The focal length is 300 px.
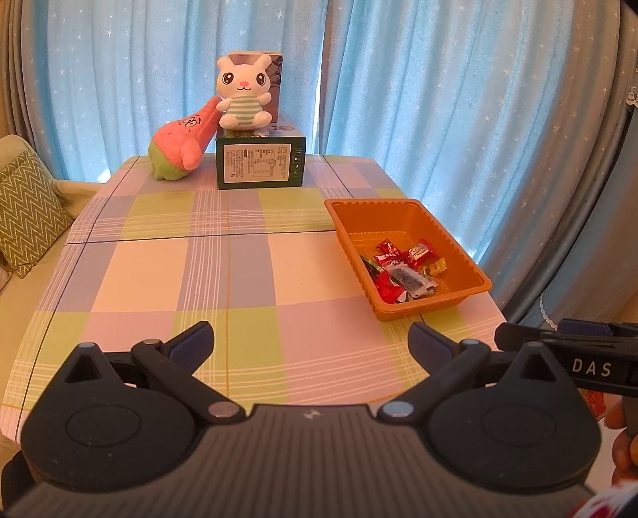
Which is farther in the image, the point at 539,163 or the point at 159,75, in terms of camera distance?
the point at 539,163

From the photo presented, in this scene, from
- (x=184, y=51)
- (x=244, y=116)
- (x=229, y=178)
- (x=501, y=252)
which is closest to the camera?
(x=244, y=116)

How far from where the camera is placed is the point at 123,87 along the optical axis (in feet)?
2.672

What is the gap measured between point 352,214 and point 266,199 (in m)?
0.199

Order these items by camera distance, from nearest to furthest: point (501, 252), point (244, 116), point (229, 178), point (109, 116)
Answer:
point (244, 116), point (229, 178), point (109, 116), point (501, 252)

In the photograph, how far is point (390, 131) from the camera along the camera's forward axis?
2.983ft

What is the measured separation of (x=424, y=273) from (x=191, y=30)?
3.257ft

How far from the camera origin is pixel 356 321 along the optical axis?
0.418 metres

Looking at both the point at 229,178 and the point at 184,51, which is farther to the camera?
the point at 184,51

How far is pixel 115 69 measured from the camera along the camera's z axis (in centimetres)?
76.7

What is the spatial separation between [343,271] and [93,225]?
0.517 m

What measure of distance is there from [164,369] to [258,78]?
2.126 ft

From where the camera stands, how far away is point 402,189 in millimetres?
1033

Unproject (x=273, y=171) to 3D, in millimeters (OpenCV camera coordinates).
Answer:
(-87, -184, 666)

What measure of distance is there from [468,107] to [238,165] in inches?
30.87

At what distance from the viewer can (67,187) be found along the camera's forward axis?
3.097 ft

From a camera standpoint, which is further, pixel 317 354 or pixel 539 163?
pixel 539 163

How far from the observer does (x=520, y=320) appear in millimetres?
1223

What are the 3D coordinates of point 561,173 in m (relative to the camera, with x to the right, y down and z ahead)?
(1.017, -0.320, 0.864)

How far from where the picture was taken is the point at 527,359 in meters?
0.070

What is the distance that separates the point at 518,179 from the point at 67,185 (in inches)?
73.20

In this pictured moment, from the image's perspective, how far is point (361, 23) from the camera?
28.07 inches

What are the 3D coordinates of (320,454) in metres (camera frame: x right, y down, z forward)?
(0.002, 0.038, 0.047)
